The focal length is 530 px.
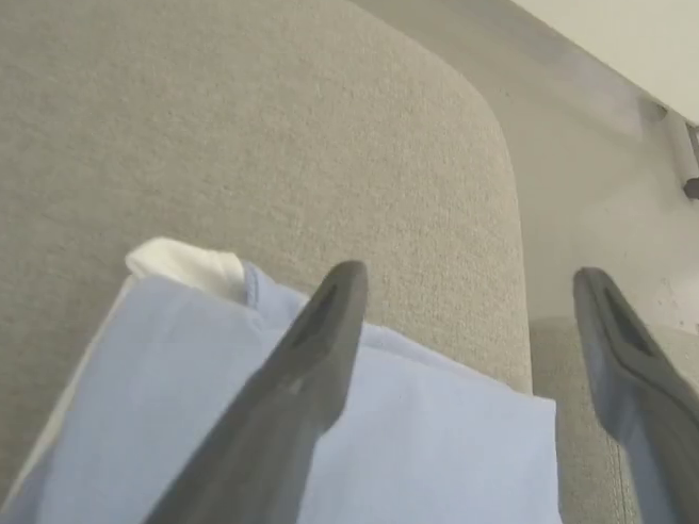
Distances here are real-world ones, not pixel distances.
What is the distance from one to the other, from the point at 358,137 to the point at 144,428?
0.18 meters

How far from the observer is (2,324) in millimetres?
186

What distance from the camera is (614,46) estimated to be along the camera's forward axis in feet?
3.45

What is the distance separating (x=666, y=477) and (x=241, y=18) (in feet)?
0.94

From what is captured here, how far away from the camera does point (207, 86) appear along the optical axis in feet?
0.83

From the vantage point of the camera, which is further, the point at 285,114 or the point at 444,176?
the point at 444,176

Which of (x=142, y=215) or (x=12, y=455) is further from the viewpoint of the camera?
(x=142, y=215)

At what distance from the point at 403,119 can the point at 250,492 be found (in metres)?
0.28

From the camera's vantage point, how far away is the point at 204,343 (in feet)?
0.58

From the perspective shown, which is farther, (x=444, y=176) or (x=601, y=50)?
(x=601, y=50)

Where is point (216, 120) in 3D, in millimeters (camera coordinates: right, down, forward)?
(-59, -64, 250)

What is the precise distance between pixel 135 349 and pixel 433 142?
214 mm

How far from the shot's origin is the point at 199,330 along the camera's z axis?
17.8cm

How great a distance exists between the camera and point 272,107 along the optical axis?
0.27 m

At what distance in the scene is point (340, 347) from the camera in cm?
9.3

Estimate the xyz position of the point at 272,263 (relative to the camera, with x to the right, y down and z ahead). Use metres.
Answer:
(-0.032, 0.000, 0.237)

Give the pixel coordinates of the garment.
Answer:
(429, 487)

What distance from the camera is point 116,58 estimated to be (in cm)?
23.7
